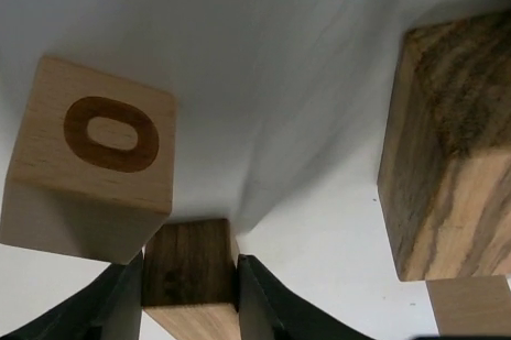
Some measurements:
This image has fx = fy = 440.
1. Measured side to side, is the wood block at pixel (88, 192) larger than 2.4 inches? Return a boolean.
false
